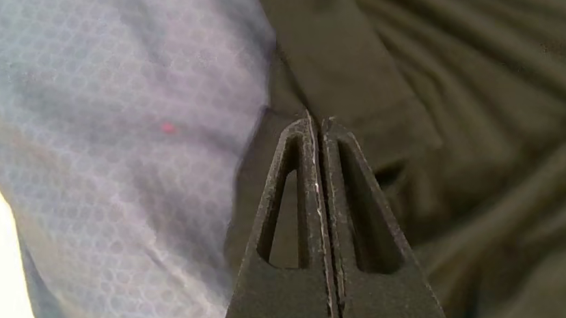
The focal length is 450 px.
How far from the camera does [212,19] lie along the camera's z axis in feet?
0.66

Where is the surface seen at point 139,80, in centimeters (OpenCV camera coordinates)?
(-6.4, -3.5, 19.7)

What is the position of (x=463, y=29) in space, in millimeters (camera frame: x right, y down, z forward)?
(81, -59, 201)

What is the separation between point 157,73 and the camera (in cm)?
19.7

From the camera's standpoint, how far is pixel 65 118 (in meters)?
0.20

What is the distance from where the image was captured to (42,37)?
0.20 meters

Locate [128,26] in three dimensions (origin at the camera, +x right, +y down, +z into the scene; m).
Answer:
(-0.069, -0.060, 0.197)

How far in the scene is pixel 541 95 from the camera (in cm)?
19.7

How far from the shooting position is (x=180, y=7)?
19.8cm

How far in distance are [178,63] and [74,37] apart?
49mm

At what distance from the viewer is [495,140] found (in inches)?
7.74

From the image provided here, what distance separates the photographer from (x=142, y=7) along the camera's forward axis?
19.8cm

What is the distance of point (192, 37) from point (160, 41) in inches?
0.57

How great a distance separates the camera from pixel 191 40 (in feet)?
0.65
